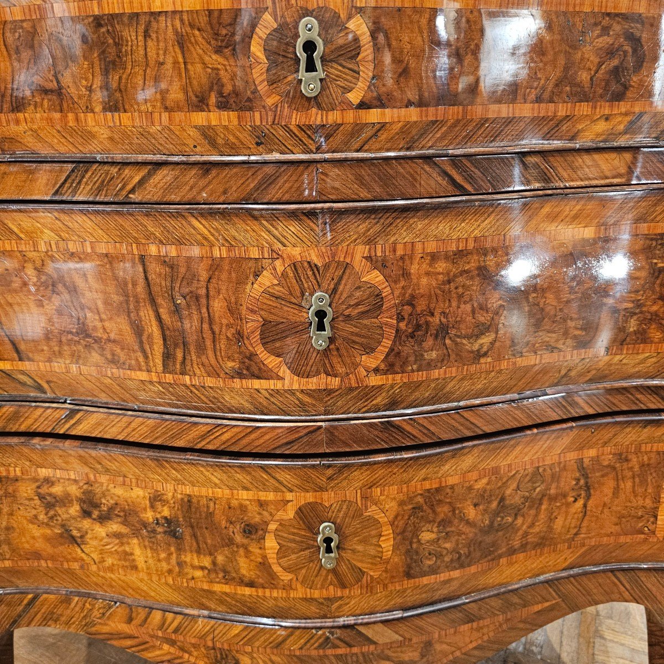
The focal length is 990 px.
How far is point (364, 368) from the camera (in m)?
0.774
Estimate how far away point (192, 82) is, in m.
0.707
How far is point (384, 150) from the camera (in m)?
0.730
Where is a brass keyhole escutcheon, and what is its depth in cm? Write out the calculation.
Location: (310, 57)
Edge pixels: (308, 16), (311, 96)
Size in the image = √((311 - 308)² + (96 - 16)²) = 80 px
True size ≈ 5.6 cm
Distance = focal length × true size / size in the image = 990 × 5.6 / 80 = 69.3 cm
